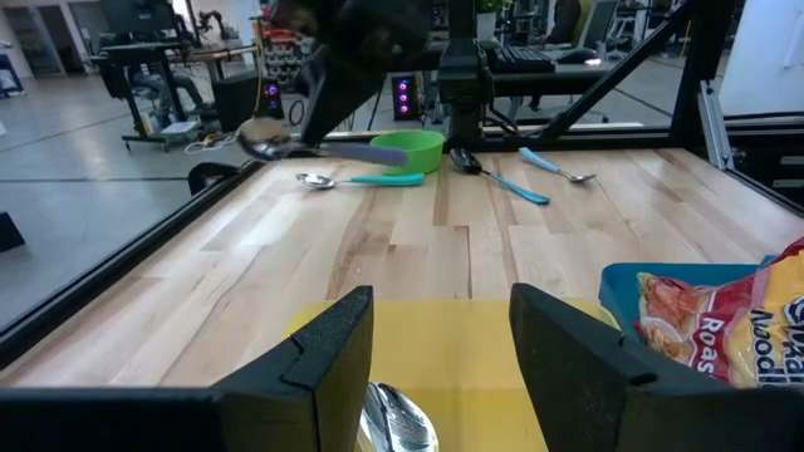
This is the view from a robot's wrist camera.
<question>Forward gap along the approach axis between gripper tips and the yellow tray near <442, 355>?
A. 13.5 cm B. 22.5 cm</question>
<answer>A</answer>
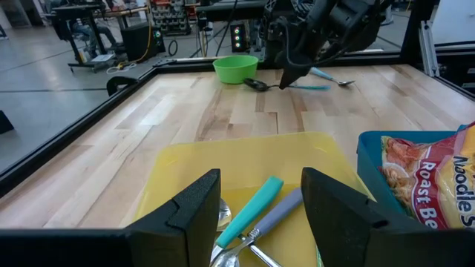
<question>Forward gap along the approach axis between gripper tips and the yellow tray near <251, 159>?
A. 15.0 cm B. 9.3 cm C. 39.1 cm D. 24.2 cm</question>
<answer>A</answer>
